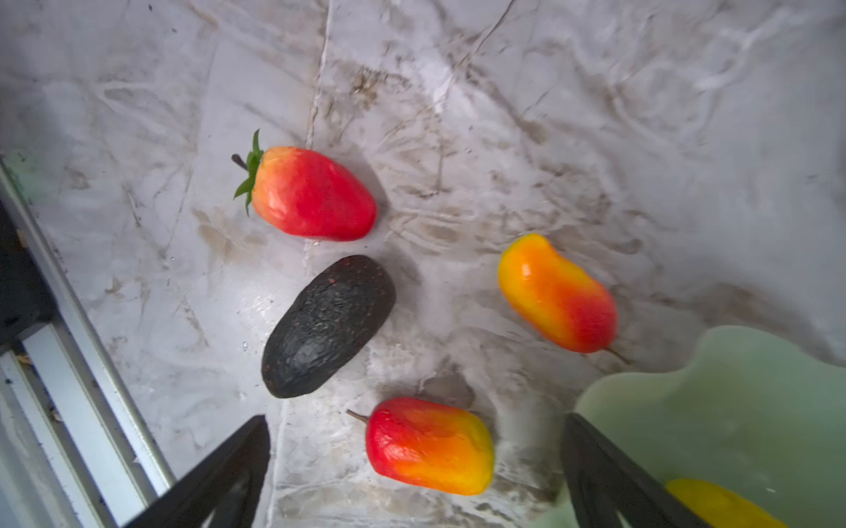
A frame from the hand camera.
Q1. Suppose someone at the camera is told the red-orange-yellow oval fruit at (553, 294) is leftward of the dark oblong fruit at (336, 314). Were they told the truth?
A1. No.

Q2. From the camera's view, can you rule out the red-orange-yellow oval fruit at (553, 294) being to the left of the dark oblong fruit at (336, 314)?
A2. Yes.

